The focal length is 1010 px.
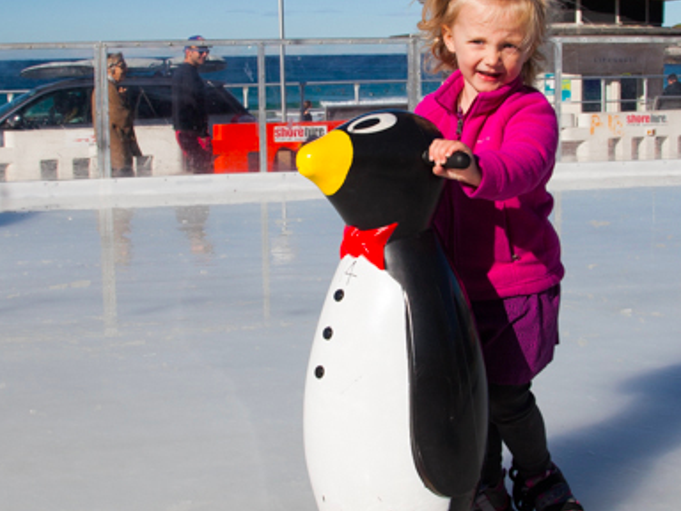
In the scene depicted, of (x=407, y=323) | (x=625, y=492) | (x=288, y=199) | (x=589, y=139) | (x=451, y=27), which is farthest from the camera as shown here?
(x=589, y=139)

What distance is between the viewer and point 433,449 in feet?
5.23

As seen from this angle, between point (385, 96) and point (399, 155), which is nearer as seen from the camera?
point (399, 155)

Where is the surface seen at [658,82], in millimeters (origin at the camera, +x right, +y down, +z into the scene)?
(3407, -1852, 10736)

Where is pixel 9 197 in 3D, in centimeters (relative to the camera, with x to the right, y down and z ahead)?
(-284, -49, 884)

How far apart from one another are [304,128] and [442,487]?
8.00 m

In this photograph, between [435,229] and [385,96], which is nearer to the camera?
[435,229]

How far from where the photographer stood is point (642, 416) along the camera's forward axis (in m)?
2.72

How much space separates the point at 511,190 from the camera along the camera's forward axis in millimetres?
1595

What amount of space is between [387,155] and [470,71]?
0.36 metres

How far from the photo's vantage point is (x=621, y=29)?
24459 millimetres

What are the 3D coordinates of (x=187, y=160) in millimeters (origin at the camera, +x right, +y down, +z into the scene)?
(-1388, -861, 9271)

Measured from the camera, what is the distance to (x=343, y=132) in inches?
62.8

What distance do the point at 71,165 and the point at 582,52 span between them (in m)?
10.8

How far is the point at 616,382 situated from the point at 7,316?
2.43m

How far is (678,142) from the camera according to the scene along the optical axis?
1031 cm

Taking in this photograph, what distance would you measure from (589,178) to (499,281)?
8079 millimetres

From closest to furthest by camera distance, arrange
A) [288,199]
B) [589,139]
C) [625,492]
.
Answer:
1. [625,492]
2. [288,199]
3. [589,139]

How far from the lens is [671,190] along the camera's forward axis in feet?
27.2

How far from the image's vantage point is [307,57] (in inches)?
387

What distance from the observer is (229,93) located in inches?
377

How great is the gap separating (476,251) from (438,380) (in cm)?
34

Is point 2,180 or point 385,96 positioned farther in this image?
point 385,96
